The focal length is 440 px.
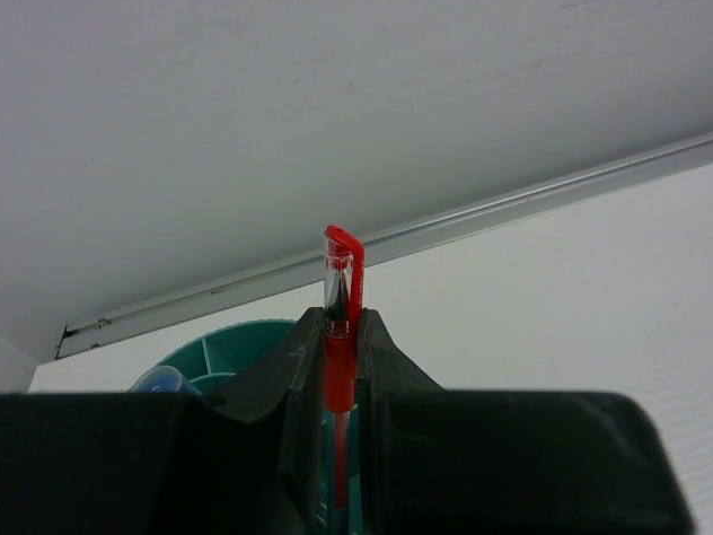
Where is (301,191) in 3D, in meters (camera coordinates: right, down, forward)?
(-0.049, -0.068, 0.397)

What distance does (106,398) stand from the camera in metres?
0.035

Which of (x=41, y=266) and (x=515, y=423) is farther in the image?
(x=41, y=266)

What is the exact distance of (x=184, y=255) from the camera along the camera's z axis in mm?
421

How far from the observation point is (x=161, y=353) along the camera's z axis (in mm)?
355

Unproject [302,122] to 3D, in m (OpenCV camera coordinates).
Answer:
(-0.043, -0.116, 0.355)

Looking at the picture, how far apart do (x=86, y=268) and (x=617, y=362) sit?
0.441 metres

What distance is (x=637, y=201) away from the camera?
34.5cm

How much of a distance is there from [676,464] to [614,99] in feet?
1.011

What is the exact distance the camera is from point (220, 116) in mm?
340

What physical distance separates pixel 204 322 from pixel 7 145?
0.195 m

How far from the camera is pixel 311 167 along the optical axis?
38.3 centimetres

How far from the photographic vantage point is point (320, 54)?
0.322m

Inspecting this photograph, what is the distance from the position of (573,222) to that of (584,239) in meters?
0.020

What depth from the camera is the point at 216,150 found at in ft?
1.173

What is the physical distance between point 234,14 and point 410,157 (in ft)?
0.584

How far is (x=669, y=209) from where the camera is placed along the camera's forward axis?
0.332 meters

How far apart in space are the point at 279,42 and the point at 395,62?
0.288ft

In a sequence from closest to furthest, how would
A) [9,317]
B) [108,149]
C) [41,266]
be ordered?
1. [108,149]
2. [41,266]
3. [9,317]

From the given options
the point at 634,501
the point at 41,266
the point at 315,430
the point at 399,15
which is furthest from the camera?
the point at 41,266

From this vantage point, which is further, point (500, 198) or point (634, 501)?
point (500, 198)

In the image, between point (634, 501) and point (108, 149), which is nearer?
point (634, 501)

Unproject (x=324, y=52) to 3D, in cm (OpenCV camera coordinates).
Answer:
(-2.4, -15.7, 32.2)
